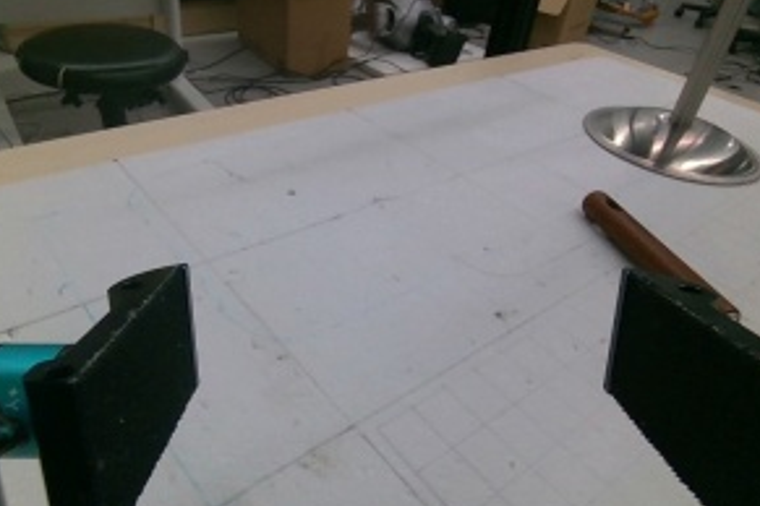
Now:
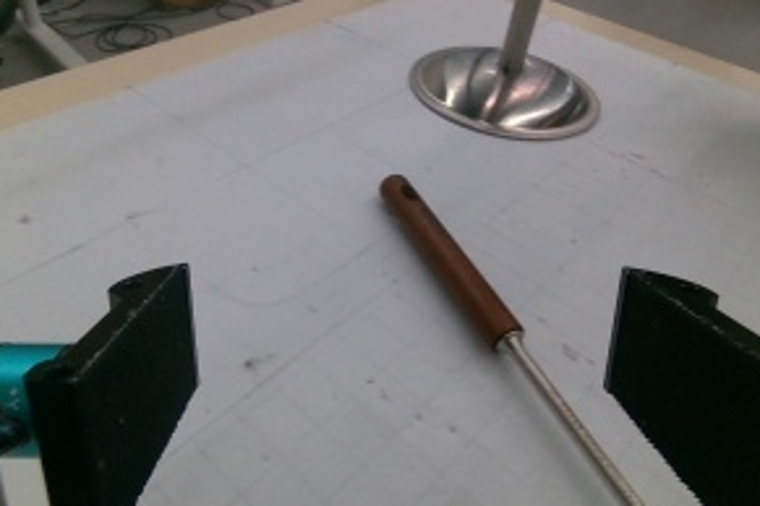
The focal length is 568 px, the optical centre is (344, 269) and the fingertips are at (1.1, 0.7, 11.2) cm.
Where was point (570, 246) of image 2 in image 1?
[759, 267]
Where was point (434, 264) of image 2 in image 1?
[643, 262]
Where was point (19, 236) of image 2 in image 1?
[289, 204]
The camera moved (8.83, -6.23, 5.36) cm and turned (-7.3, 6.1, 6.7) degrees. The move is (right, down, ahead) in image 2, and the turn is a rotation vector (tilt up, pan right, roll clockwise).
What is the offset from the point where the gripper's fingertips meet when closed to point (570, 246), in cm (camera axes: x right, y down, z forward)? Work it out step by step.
Same point in image 1: (759, 267)
Lens distortion: small
Corrected for the turn = (759, 267) rotated by (7.3, -6.1, -6.7) degrees = (671, 154)
Shift in x = 671 − 570 = 101 px
Pixels from centre = 671 − 344 = 327 px
Depth = (focal length × move right − pixels from centre × move ahead) / shift = (568 × 8.83 − 327 × 5.36) / 101 = (5015.44 − 1752.72) / 101 = 3262.72 / 101 = 32.3 cm
Right of the camera = (x − centre x) × depth / focal length = (570 − 344) × 32.3 / 568 = 12.9 cm
Down from the camera = (y − centre y) × depth / focal length = (246 − 269) × 32.3 / 568 = -1.3 cm
Offset = (right, down, depth) − fingertips = (12.9, -1.3, 32.3) − (1.1, 0.7, 11.2) = (11.8, -2.0, 21.1) cm
Between the fingers? no
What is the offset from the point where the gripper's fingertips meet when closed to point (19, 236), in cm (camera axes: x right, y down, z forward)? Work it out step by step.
Same point in image 1: (289, 204)
Lens distortion: small
Corrected for the turn = (289, 204) rotated by (7.3, -6.1, -6.7) degrees = (213, 138)
Shift in x = 213 − 19 = 194 px
Pixels from centre = 213 − 344 = -131 px
Depth = (focal length × move right − pixels from centre × move ahead) / shift = (568 × 8.83 − (-131) × 5.36) / 194 = (5015.44 − (-702.16)) / 194 = 5717.6 / 194 = 29.5 cm
Right of the camera ≈ -17.1 cm
Down from the camera ≈ -1.8 cm
Offset = (right, down, depth) − fingertips = (-17.1, -1.8, 29.5) − (1.1, 0.7, 11.2) = (-18.2, -2.5, 18.3) cm
Between the fingers? no
